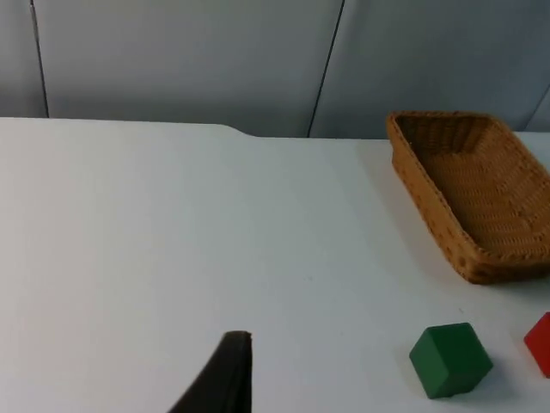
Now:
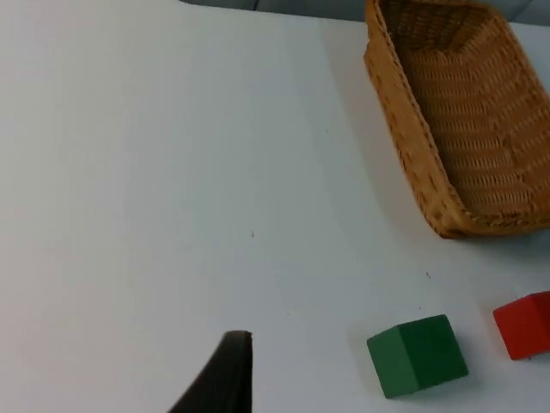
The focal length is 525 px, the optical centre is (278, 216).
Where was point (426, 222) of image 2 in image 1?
[455, 271]
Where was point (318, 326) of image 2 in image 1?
[367, 344]
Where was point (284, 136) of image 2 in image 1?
[332, 215]
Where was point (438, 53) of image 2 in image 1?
[454, 155]
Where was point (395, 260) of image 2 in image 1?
[430, 299]
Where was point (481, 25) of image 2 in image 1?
[485, 130]
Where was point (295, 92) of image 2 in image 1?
[338, 186]
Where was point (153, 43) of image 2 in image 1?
[233, 161]
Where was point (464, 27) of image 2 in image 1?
[472, 134]
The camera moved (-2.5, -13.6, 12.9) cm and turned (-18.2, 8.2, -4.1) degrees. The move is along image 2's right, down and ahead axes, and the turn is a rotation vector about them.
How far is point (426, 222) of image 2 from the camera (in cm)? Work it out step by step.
Same point in image 1: (455, 271)
Lens distortion: small
Without the rotation = (455, 271) rotated by (18.2, -8.2, 4.1) degrees = (378, 113)
Shift in y = 113 - 222 = -109 px
Pixels from centre = 113 - 216 = -103 px
Depth = (focal length × move down - pixels from centre × move ahead) / shift = (525 × (-13.6) - (-103) × 12.9) / (-109) = (-7140 - (-1328.7)) / (-109) = -5811.3 / (-109) = 53.3 cm
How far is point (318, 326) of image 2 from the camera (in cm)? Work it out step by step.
Same point in image 1: (367, 344)
Lens distortion: small
Without the rotation = (367, 344) rotated by (18.2, -8.2, 4.1) degrees = (286, 177)
Shift in y = 177 - 326 = -149 px
Pixels from centre = 177 - 216 = -39 px
Depth = (focal length × move down - pixels from centre × move ahead) / shift = (525 × (-13.6) - (-39) × 12.9) / (-149) = (-7140 - (-503.1)) / (-149) = -6636.9 / (-149) = 44.5 cm
